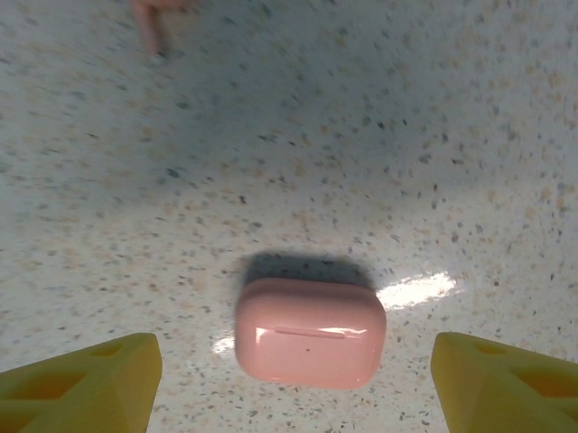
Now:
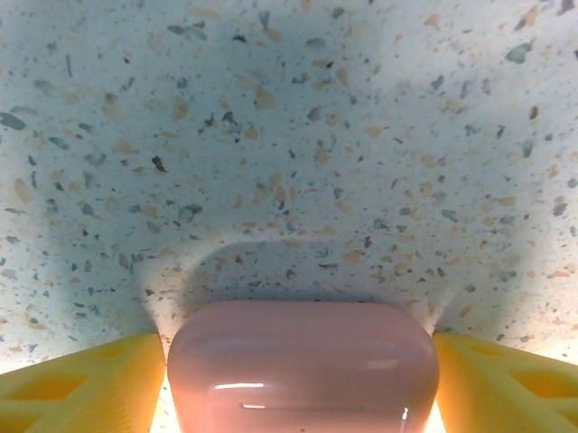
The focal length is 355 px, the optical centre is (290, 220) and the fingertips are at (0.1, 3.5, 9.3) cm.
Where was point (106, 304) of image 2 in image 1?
[197, 278]
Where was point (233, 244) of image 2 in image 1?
[275, 246]
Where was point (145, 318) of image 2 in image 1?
[219, 288]
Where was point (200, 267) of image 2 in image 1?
[255, 258]
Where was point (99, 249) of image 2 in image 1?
[201, 243]
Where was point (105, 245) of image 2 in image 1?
[204, 242]
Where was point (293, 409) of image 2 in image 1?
[304, 335]
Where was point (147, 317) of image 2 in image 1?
[220, 287]
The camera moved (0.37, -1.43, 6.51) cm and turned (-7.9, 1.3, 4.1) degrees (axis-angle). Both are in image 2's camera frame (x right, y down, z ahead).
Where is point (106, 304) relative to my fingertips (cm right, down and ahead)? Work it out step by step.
Same point in image 1: (197, 278)
Lens distortion: small
Without the rotation = (197, 278) rotated by (7.9, -1.3, -4.1) degrees = (192, 235)
Shift in x = 192 − 106 = 86 px
Pixels from centre = 192 − 290 = -98 px
Depth = (focal length × move right − pixels from centre × move ahead) / shift = (355 × 0.37 − (-98) × 6.51) / 86 = (131.35 − (-637.98)) / 86 = 769.33 / 86 = 8.9 cm
Right of the camera = (x − centre x) × depth / focal length = (106 − 290) × 8.9 / 355 = -4.6 cm
Down from the camera = (y − centre y) × depth / focal length = (304 − 220) × 8.9 / 355 = 2.1 cm
From the fingertips = (right, down, depth) − fingertips = (-4.6, 2.1, 8.9) − (0.1, 3.5, 9.3) = (-4.7, -1.4, -0.4) cm
Between the fingers? maybe
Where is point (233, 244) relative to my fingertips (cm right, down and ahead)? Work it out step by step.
Same point in image 1: (275, 246)
Lens distortion: small
Without the rotation = (275, 246) rotated by (7.9, -1.3, -4.1) degrees = (267, 198)
Shift in y = 198 − 244 = -46 px
Pixels from centre = 198 − 220 = -22 px
Depth = (focal length × move down − pixels from centre × move ahead) / shift = (355 × (-1.43) − (-22) × 6.51) / (-46) = (-507.65 − (-143.22)) / (-46) = -364.43 / (-46) = 7.9 cm
Right of the camera = (x − centre x) × depth / focal length = (233 − 290) × 7.9 / 355 = -1.3 cm
Down from the camera = (y − centre y) × depth / focal length = (244 − 220) × 7.9 / 355 = 0.5 cm
From the fingertips = (right, down, depth) − fingertips = (-1.3, 0.5, 7.9) − (0.1, 3.5, 9.3) = (-1.4, -3.0, -1.4) cm
Between the fingers? no
